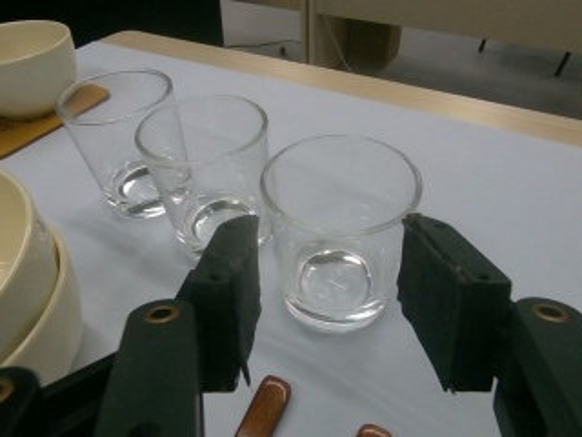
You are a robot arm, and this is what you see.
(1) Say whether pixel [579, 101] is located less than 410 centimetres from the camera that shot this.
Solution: Yes.
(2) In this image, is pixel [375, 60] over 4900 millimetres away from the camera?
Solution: No.
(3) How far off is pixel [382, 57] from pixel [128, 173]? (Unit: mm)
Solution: 2009 millimetres.
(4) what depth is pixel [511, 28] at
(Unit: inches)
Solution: 53.2 inches.
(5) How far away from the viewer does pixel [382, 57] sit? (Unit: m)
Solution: 2.015 metres.
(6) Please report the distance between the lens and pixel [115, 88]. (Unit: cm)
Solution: 28.4 centimetres.
